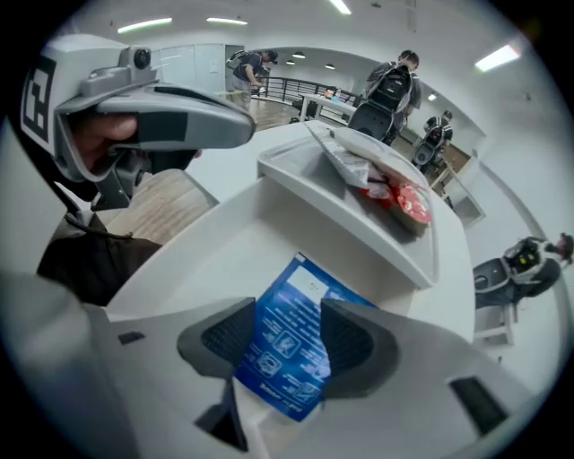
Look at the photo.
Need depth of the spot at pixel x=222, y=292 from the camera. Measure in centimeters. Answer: 10.9 cm.
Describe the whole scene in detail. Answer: A gripper with dark padded jaws is held over a blue packet with white printing in a white container, next to a raised tray holding red and pale packaging. At the left, a hand holds another grey and white gripper device with a black and white square marker on it. Behind them, several people wearing dark backpack-like gear stand around a bright white room with ceiling lights and a dark railing.
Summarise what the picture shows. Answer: A wide fisheye view shows a gripper reaching toward a blue packet in a white container, while several people work in a bright room behind.
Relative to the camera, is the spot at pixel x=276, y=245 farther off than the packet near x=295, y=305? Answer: Yep.
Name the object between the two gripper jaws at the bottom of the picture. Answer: A blue packet with white printing
